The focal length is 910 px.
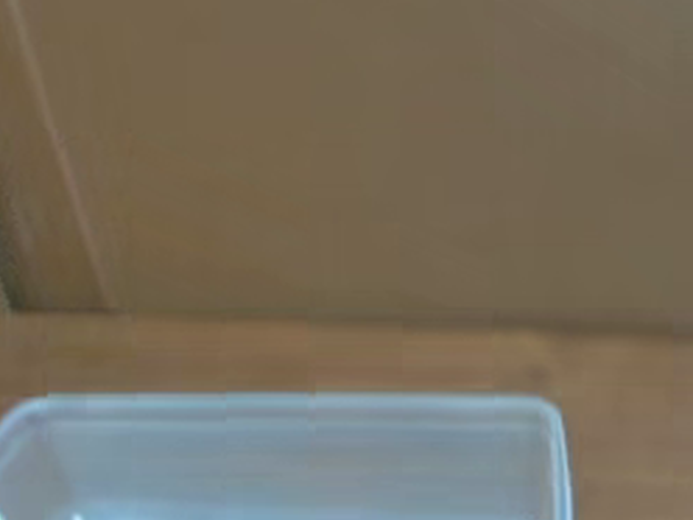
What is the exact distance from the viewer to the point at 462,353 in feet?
2.367

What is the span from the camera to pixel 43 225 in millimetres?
826

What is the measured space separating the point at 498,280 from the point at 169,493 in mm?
299

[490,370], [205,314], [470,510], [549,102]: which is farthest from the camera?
[205,314]

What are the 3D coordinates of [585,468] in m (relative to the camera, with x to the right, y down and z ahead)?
(0.160, 0.140, 0.589)

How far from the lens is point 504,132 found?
65.5 cm

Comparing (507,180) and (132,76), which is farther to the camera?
(132,76)

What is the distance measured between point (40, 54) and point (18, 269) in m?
0.214

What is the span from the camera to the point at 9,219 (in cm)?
83.5

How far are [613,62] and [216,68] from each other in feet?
0.957

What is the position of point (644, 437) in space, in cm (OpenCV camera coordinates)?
(20.7, 12.4, 60.6)

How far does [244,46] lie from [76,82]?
14.6 cm

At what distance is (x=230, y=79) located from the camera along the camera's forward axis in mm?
701

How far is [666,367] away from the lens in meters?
0.666

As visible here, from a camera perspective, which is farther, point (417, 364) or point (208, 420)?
point (417, 364)

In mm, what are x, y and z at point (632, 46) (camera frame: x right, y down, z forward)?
(194, -145, 594)

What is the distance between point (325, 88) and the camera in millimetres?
680

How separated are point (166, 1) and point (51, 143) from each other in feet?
0.561

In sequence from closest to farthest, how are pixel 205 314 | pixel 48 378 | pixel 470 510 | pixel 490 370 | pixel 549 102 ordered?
pixel 470 510 → pixel 549 102 → pixel 490 370 → pixel 48 378 → pixel 205 314

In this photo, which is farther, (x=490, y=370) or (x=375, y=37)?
(x=490, y=370)

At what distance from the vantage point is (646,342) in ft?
2.289

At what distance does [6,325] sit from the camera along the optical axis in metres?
0.848

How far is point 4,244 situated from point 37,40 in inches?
8.03
